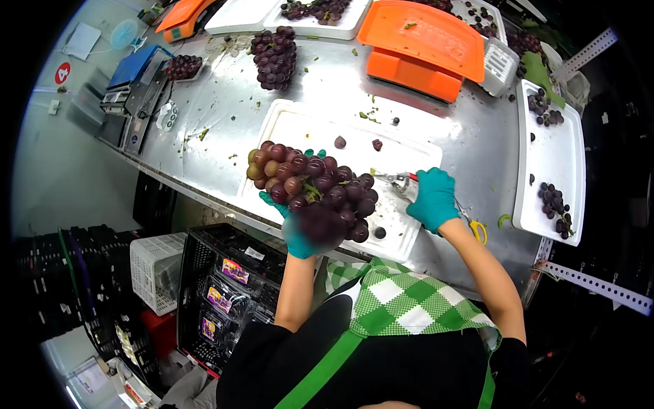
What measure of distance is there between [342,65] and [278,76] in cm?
18.9

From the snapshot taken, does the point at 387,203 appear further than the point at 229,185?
No

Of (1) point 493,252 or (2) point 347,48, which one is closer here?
(1) point 493,252

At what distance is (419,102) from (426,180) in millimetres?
257

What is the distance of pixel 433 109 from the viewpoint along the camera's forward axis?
0.473 m

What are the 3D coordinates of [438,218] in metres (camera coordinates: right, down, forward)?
(0.181, 0.022, 0.316)

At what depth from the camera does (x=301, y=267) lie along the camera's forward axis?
36.8cm

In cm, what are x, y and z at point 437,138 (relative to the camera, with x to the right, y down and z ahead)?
(27.7, -17.0, 47.5)

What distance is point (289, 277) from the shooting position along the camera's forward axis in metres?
0.372

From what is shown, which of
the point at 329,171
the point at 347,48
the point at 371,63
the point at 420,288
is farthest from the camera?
the point at 347,48

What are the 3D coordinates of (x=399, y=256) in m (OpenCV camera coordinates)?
(0.158, 0.113, 0.438)

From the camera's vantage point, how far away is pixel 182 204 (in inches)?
66.09

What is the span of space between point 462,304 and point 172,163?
33.74 inches

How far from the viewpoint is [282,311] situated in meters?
0.349

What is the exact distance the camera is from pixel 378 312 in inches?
7.52

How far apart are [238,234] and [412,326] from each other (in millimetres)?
690

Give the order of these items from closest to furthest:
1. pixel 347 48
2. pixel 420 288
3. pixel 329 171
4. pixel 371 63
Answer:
pixel 420 288 → pixel 329 171 → pixel 371 63 → pixel 347 48

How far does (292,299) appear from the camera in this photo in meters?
0.355

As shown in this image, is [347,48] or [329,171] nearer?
[329,171]

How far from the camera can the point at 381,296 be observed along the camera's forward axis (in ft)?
0.686

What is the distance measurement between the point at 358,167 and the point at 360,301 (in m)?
0.332

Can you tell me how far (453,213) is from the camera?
318 mm

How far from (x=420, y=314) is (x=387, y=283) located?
54 millimetres
